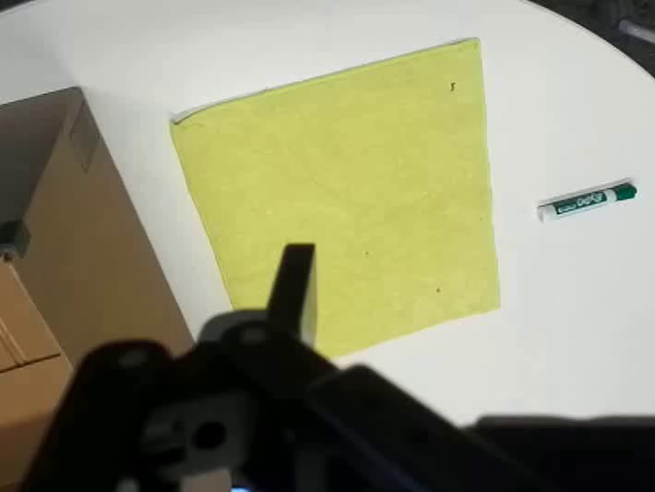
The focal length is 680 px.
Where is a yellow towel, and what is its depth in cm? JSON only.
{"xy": [334, 162], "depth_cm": 70.2}
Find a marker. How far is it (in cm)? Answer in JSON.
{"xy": [567, 205], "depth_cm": 79.7}
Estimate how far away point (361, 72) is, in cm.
66.3
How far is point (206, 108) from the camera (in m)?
0.647
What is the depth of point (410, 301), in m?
0.816
